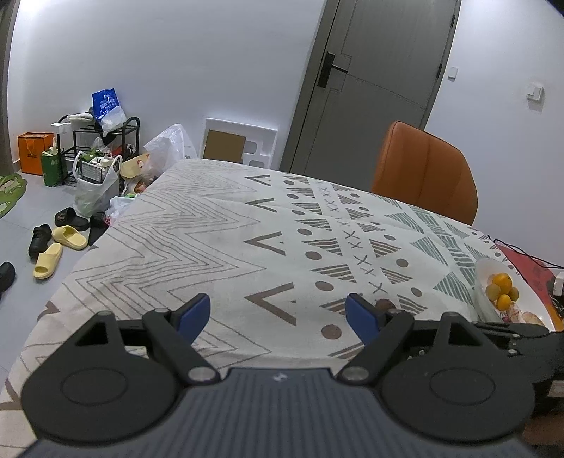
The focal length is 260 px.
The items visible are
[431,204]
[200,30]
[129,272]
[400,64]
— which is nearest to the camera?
[129,272]

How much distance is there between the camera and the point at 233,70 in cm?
131.9

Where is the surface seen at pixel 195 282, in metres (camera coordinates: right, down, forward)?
(-0.071, 0.039, 0.212)

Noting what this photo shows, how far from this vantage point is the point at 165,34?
3.696ft

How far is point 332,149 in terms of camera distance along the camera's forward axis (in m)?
1.611

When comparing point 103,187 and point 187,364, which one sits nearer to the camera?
point 187,364

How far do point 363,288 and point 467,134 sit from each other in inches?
55.69

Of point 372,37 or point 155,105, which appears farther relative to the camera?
point 155,105

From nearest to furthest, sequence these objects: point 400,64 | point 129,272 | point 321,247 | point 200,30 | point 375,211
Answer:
point 129,272 < point 321,247 < point 375,211 < point 200,30 < point 400,64

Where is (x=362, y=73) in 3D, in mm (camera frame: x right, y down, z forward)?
(511, -992, 1324)

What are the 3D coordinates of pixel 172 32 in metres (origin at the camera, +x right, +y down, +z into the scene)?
(-0.643, -1.222, 1.128)

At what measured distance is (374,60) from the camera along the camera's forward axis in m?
1.270

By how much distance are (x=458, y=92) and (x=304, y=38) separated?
988 millimetres

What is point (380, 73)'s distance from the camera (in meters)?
1.316

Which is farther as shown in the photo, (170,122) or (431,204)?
(170,122)

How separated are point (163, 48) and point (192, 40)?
0.190 m

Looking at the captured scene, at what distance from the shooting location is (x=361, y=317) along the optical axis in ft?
0.395

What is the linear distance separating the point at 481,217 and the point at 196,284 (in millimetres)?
1307

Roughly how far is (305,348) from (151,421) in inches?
6.44

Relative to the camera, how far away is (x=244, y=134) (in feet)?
5.020

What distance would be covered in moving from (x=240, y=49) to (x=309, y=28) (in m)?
0.427

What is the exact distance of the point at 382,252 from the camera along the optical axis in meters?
0.316

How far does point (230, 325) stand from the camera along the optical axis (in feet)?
0.611
